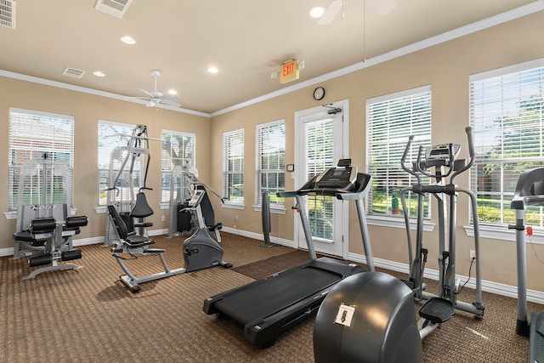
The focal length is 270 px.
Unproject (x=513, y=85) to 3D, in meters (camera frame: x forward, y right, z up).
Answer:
(2.85, 2.55, 1.01)

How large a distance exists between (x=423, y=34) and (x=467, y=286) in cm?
298

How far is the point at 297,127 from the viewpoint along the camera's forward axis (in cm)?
491

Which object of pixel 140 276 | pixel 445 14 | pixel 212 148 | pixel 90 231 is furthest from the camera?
pixel 212 148

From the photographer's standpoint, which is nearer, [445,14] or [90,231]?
[445,14]

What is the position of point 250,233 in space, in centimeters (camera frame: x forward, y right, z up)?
(585, -47, -112)

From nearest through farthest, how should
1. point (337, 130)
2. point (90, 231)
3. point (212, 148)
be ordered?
point (337, 130) < point (90, 231) < point (212, 148)

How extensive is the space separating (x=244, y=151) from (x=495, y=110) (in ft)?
14.4

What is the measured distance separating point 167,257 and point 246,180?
234 centimetres

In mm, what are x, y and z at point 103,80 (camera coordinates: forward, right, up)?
(4766, -2969, 1780)

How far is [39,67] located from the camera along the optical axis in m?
4.26

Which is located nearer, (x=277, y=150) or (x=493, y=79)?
(x=493, y=79)

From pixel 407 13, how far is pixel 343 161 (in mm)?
1674

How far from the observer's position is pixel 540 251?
2.69 m

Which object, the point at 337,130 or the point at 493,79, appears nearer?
the point at 493,79

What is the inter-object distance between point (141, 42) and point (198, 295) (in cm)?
317

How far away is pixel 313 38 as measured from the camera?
3328 mm

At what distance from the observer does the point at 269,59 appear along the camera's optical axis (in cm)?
395

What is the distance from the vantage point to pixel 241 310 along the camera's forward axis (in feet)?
7.37

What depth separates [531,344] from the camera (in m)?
1.82

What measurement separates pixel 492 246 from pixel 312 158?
2689 millimetres

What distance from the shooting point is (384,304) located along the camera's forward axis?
1203mm

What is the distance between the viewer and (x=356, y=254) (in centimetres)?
407
